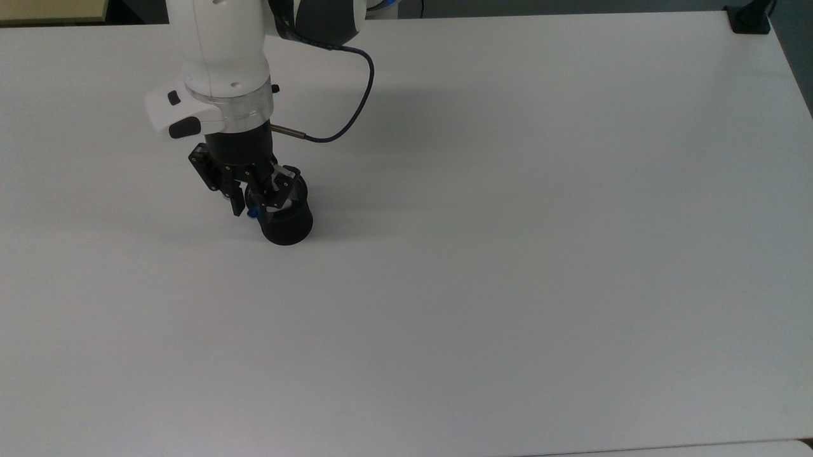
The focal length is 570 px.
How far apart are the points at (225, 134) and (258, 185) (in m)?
0.097
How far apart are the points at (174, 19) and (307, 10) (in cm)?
12.8
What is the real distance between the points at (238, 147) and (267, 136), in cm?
3.8
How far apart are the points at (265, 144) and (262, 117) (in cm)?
4.7
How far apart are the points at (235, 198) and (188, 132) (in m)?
0.170
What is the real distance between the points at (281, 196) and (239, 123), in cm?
13.1
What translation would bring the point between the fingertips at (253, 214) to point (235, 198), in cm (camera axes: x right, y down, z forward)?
-1.7, -2.0, -2.5
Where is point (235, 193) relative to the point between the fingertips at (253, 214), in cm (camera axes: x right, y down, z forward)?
-1.6, -2.6, -3.0
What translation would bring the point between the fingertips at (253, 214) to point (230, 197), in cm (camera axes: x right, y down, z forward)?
-2.1, -2.1, -3.2
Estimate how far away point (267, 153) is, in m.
0.666
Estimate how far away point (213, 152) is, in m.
0.643
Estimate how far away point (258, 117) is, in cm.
60.7
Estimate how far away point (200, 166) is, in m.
0.709
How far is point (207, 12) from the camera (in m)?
0.499
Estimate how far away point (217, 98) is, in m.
0.568
